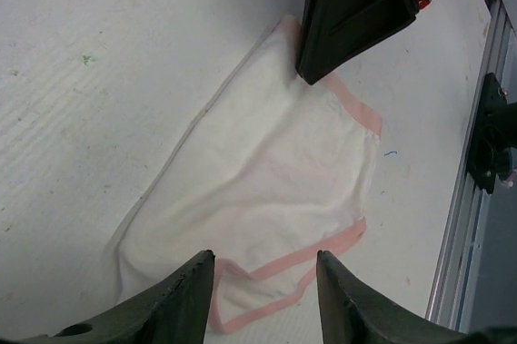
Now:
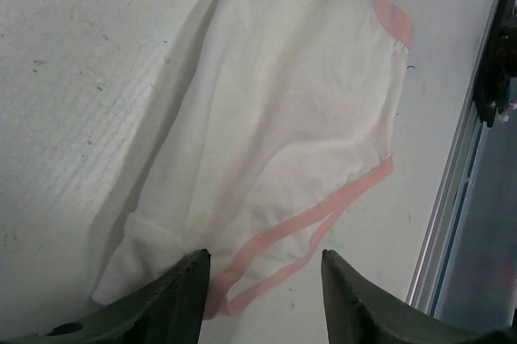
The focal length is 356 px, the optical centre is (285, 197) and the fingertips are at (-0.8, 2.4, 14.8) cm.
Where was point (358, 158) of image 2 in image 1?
[334, 219]
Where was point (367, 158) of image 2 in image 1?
[342, 220]
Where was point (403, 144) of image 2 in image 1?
[391, 214]
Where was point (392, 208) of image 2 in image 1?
[385, 270]
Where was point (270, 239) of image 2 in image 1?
[256, 277]
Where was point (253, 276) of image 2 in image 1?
[244, 306]
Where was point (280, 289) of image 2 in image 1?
[271, 321]
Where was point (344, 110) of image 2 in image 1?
[318, 181]
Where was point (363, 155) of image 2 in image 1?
[339, 217]
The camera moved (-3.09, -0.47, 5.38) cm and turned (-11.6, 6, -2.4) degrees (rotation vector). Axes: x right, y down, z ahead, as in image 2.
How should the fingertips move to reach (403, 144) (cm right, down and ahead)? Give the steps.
In image 1: (391, 214)
Lens distortion: small
Without the rotation = (391, 214) rotated by (11.6, -6, 2.4) degrees = (353, 146)
Shift in x = 353 − 403 = -50 px
Pixels from centre = 353 − 285 = 68 px
Depth = (focal length × move right − pixels from centre × move ahead) ÷ shift = (356 × (-3.09) − 68 × 5.38) ÷ (-50) = (-1100.04 − 365.84) ÷ (-50) = -1465.88 ÷ (-50) = 29.3 cm
Right of the camera = (x − centre x) × depth ÷ focal length = (403 − 285) × 29.3 ÷ 356 = 9.7 cm
Down from the camera = (y − centre y) × depth ÷ focal length = (144 − 197) × 29.3 ÷ 356 = -4.4 cm
Offset = (right, down, depth) − fingertips = (9.7, -4.4, 29.3) − (-0.8, 2.4, 14.8) = (10.5, -6.8, 14.5) cm
If I closed now, would that point be between the fingertips? no
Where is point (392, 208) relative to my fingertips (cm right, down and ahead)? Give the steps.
In image 1: (385, 270)
Lens distortion: small
Without the rotation = (385, 270) rotated by (11.6, -6, 2.4) degrees = (343, 199)
Shift in x = 343 − 392 = -49 px
Pixels from centre = 343 − 285 = 58 px
Depth = (focal length × move right − pixels from centre × move ahead) ÷ shift = (356 × (-3.09) − 58 × 5.38) ÷ (-49) = (-1100.04 − 312.04) ÷ (-49) = -1412.08 ÷ (-49) = 28.8 cm
Right of the camera = (x − centre x) × depth ÷ focal length = (392 − 285) × 28.8 ÷ 356 = 8.7 cm
Down from the camera = (y − centre y) × depth ÷ focal length = (208 − 197) × 28.8 ÷ 356 = 0.9 cm
Offset = (right, down, depth) − fingertips = (8.7, 0.9, 28.8) − (-0.8, 2.4, 14.8) = (9.5, -1.5, 14.0) cm
If I closed now, would that point be between the fingertips? no
